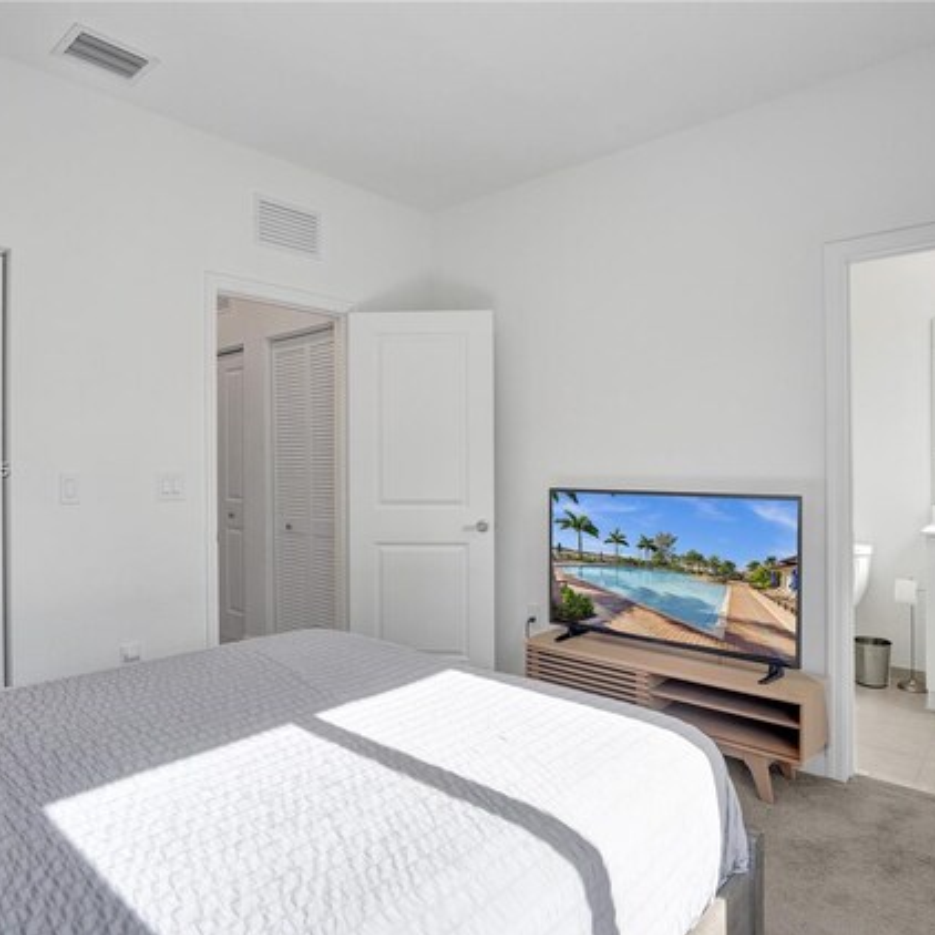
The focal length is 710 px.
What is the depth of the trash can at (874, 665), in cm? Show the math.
Opposite edges: (872, 636), (872, 689)
Real size ≈ 29.1 cm
Size in the image = 689 - 636 = 53 px
Depth = focal length * real size / size in the image = 710 * 29.1 / 53 = 389.8 cm
